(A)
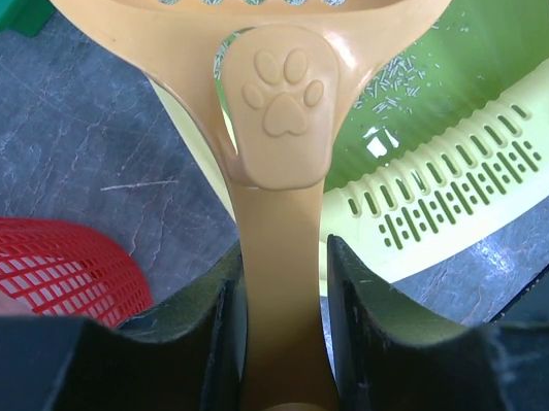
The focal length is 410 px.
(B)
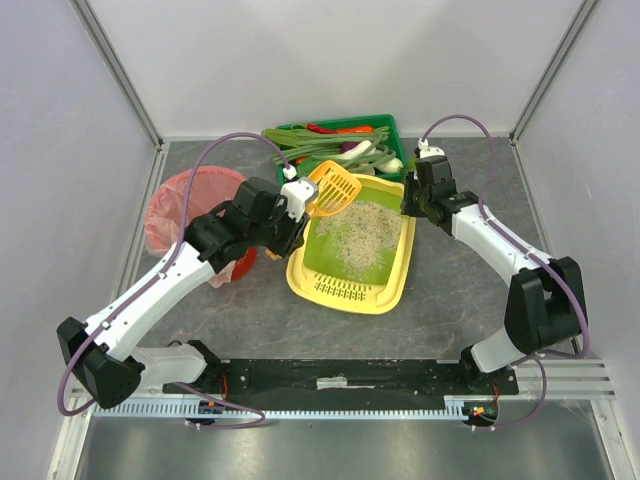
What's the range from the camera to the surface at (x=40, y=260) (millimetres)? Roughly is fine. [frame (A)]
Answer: 243
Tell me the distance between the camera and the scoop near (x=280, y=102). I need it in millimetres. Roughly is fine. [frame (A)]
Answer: 83
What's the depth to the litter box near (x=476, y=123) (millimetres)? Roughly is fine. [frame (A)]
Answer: 274
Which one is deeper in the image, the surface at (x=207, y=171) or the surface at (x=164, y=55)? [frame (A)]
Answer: surface at (x=207, y=171)
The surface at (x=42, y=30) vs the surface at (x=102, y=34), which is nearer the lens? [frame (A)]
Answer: surface at (x=102, y=34)
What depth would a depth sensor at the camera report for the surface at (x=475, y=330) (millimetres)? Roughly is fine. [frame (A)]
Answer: 39
